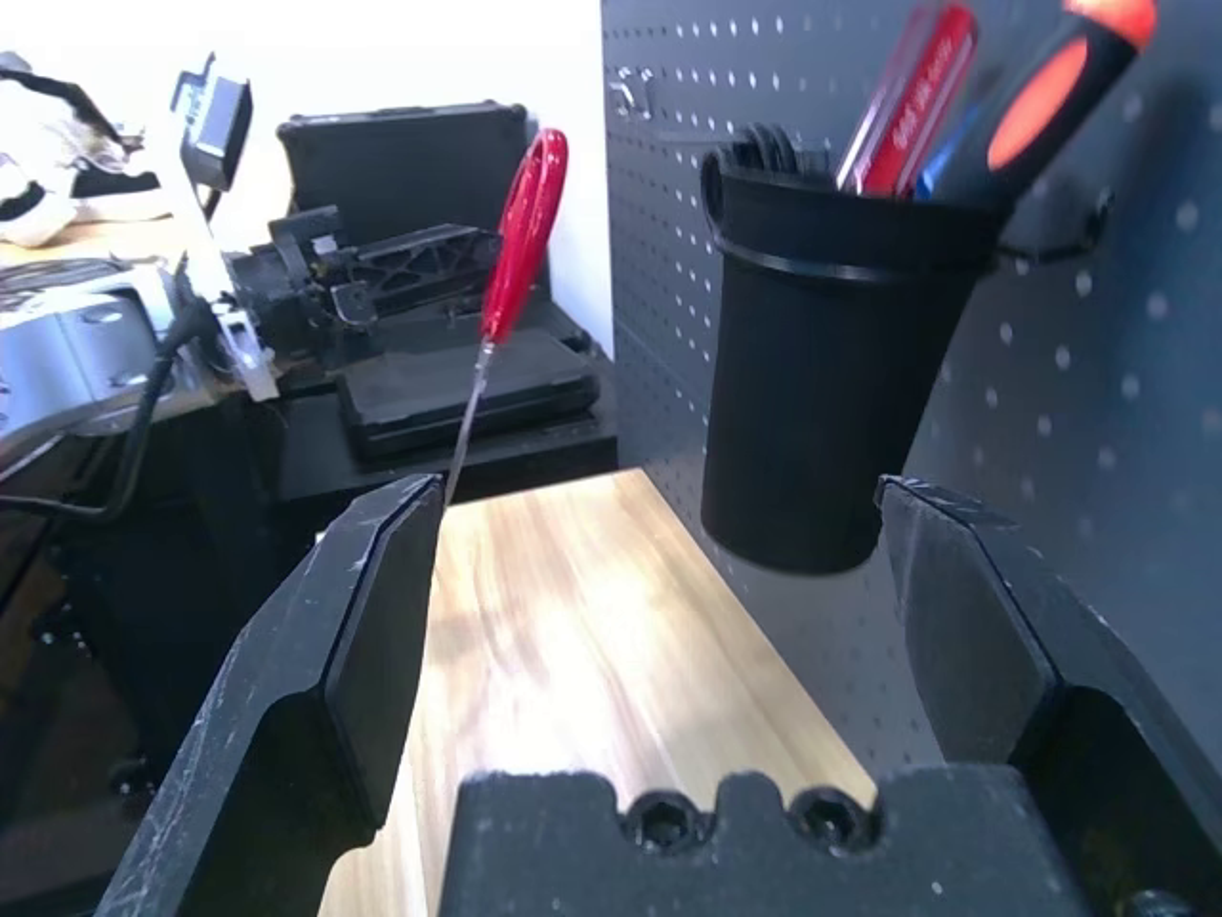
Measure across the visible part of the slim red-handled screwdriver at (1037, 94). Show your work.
Real size: about 2.0 cm
Opposite edges: (1015, 76), (1077, 127)
Size in the image = sqrt((1077 - 1015)^2 + (127 - 76)^2) = 80 px
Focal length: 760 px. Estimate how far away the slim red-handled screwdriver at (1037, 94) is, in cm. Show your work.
Distance = focal length * real size / size in the image = 760 * 2.0 / 80 = 19.0 cm
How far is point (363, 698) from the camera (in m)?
0.085
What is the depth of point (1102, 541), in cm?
24.0
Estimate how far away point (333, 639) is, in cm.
8.1
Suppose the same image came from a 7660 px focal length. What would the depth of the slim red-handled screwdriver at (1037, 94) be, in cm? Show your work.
Distance = focal length * real size / size in the image = 7660 * 2.0 / 80 = 191.5 cm
